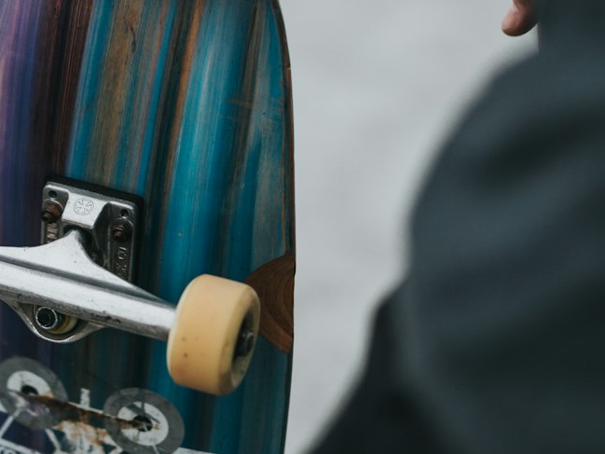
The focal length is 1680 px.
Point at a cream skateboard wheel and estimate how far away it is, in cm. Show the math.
Pixel: (213, 335)
Edge pixels: (199, 391), (226, 280)
Span in the image = √((226 − 199)² + (391 − 280)²) = 114 px
Real span ≈ 5.7 cm
Distance from the camera = focal length × real span / span in the image = 1680 × 5.7 / 114 = 84.0 cm
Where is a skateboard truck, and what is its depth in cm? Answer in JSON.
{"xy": [61, 282], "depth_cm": 88.8}
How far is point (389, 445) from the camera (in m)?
0.62
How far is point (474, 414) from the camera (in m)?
0.56
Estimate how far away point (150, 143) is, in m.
0.96
